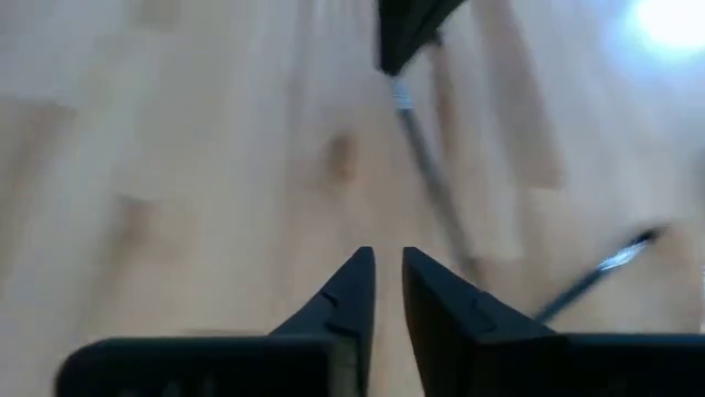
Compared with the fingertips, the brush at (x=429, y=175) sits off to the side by 3.3 centimetres to the right.
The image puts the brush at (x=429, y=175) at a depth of 22.1 centimetres.
